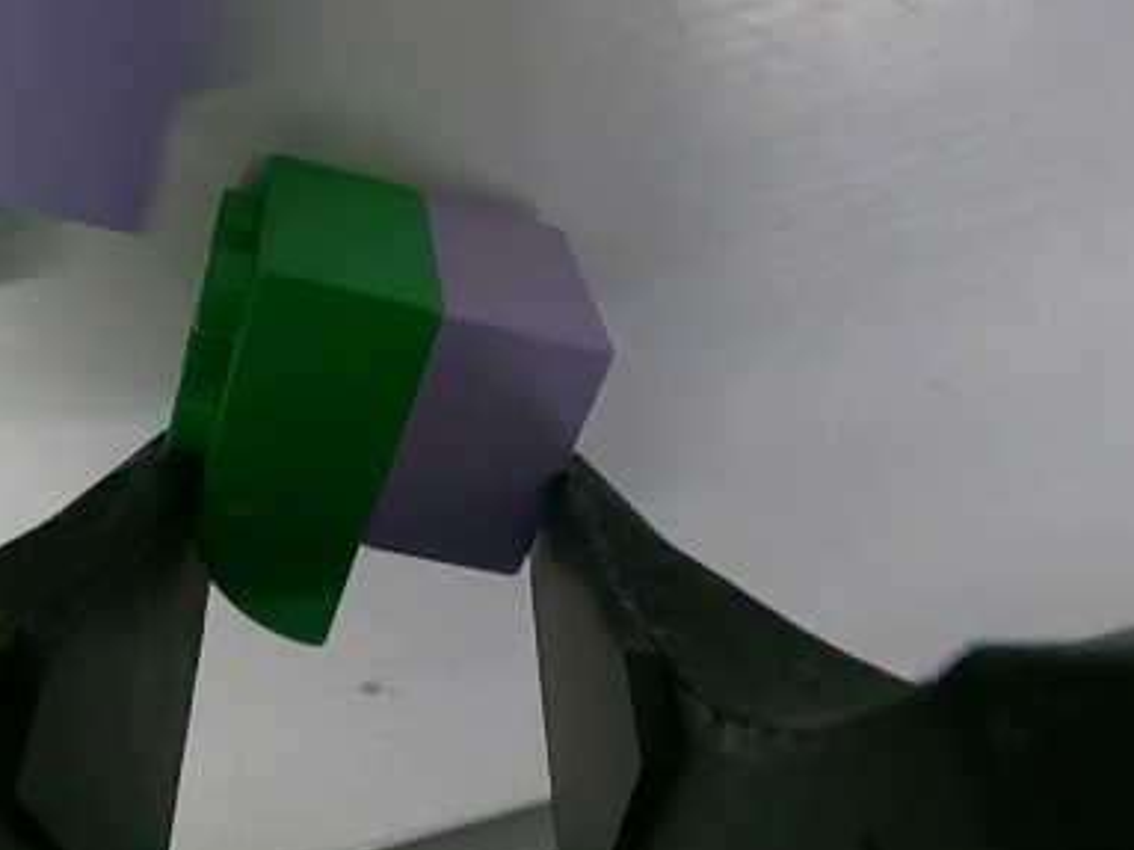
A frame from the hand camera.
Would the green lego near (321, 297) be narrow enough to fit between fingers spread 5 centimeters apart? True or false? true
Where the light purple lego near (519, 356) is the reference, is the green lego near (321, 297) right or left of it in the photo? left
